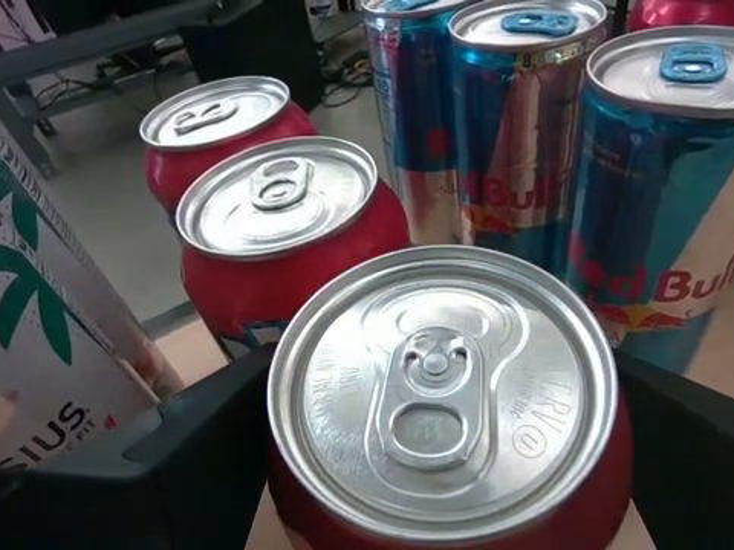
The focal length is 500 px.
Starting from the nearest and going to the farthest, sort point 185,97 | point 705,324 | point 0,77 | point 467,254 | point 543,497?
point 543,497 < point 467,254 < point 705,324 < point 185,97 < point 0,77

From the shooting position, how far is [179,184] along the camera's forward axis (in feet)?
0.551

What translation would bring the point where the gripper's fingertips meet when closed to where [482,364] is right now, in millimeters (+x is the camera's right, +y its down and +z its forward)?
(2, -6, -29)

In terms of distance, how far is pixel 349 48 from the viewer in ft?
9.963

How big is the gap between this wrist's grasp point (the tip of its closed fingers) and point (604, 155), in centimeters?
7.1

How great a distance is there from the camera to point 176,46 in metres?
2.764

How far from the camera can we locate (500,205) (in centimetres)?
18.6

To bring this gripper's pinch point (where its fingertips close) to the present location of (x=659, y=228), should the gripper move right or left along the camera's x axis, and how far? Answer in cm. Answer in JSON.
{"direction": "right", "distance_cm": 6.2}

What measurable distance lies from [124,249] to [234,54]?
34.73 inches

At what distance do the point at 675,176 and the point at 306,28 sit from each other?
2.578 meters

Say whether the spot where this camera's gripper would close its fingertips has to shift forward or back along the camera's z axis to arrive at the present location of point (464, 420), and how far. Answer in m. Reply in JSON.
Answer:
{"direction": "back", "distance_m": 0.036}

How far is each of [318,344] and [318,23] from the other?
10.895 feet

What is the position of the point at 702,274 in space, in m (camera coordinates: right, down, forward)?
(0.095, 0.000, 0.135)

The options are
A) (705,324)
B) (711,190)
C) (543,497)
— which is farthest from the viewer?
(705,324)

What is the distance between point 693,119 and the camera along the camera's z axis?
10.7 cm

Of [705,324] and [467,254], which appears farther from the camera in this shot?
[705,324]

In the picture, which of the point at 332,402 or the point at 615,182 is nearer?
the point at 332,402

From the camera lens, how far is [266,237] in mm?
118

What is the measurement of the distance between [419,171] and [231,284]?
0.450 ft

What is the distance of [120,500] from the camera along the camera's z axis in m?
0.052

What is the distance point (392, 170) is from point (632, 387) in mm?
180

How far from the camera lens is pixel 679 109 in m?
0.107

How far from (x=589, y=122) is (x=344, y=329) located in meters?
0.088

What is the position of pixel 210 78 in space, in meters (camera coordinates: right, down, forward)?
(-0.660, -0.831, 2.133)

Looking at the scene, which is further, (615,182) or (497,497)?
(615,182)

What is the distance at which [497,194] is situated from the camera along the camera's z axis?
0.183 m

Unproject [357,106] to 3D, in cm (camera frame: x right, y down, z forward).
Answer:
(-4.6, -84.6, 249.2)
